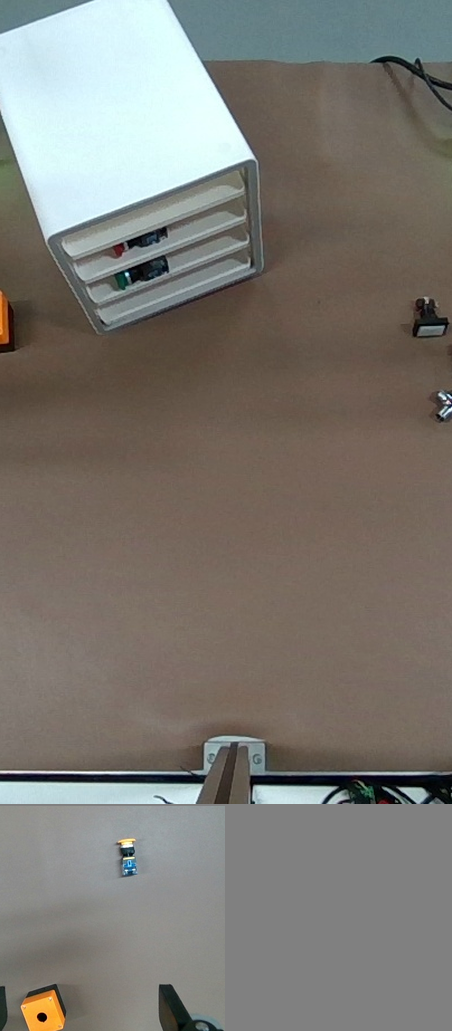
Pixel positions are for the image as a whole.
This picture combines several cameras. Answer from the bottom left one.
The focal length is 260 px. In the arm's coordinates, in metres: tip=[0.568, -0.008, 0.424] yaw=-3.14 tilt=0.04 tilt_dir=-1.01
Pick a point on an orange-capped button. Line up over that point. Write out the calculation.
Orange-capped button: pixel (127, 858)
Spot straight below the gripper: (96, 906)
Error right in the picture: about 0.066 m
Error up in the picture: about 0.105 m
Picture right, in the arm's axes = (cos(yaw), sin(yaw)) = (cos(-3.14), sin(-3.14)) = (-1.000, -0.002)
Picture up, in the arm's axes = (-sin(yaw), cos(yaw)) = (0.002, -1.000)
Move = error right * picture right + error up * picture up = 0.066 * (-1.000, -0.002) + 0.105 * (0.002, -1.000) = (-0.066, -0.105) m
New position = tip + move = (0.568, -0.008) + (-0.066, -0.105) = (0.502, -0.113) m
Distance to move = sqrt((-0.066)^2 + (-0.105)^2) = 0.124 m
Already lined up (within 0.02 m)? 0.124 >= 0.02, so no
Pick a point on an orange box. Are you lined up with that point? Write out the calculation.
Orange box: pixel (43, 1011)
Spot straight below the gripper: (96, 906)
Error right in the picture: about -0.114 m
Error up in the picture: about -0.218 m
Picture right, in the arm's axes = (cos(yaw), sin(yaw)) = (cos(-3.14), sin(-3.14)) = (-1.000, -0.002)
Picture up, in the arm's axes = (-sin(yaw), cos(yaw)) = (0.002, -1.000)
Move = error right * picture right + error up * picture up = -0.114 * (-1.000, -0.002) + (-0.218) * (0.002, -1.000) = (0.114, 0.218) m
New position = tip + move = (0.568, -0.008) + (0.114, 0.218) = (0.682, 0.210) m
Distance to move = sqrt(0.114^2 + 0.218^2) = 0.246 m
Lined up (within 0.02 m)? 0.246 >= 0.02, so no
